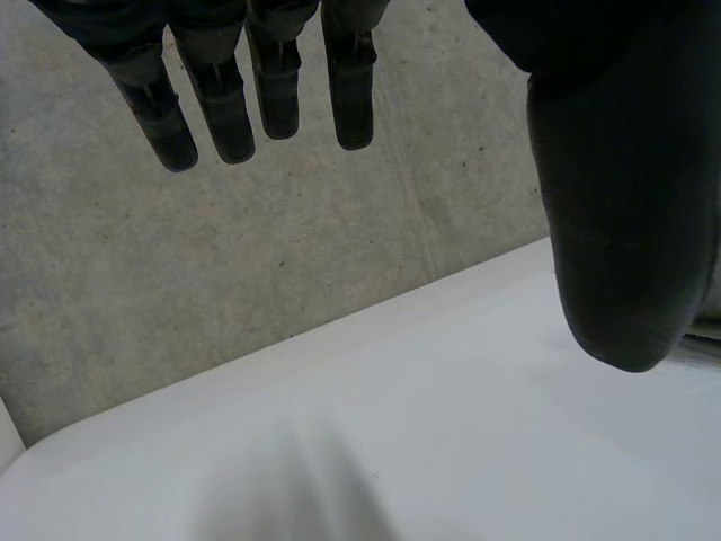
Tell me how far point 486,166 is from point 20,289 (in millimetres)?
643

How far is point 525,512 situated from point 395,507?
72 millimetres

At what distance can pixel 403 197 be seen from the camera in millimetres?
647

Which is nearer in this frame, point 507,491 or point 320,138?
point 507,491

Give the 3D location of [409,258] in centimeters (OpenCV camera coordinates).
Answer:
(7.1, -2.3, 65.5)

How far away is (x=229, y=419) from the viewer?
426 millimetres

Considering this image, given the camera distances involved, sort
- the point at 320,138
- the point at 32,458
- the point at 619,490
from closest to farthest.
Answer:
the point at 619,490 → the point at 32,458 → the point at 320,138

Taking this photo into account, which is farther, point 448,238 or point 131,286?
point 448,238

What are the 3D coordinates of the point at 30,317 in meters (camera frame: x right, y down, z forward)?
(-0.393, 0.051, 0.520)

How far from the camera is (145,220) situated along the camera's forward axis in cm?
54.9

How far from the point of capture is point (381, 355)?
463mm

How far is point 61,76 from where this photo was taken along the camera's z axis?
0.512 metres

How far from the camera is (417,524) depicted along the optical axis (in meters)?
0.238

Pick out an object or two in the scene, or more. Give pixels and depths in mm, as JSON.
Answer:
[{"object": "grey wall", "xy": [225, 259], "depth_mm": 580}]

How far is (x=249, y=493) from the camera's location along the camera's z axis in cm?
30.8

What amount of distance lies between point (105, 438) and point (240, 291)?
0.225 metres

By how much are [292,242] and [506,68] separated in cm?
42.9

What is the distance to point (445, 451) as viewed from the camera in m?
0.288
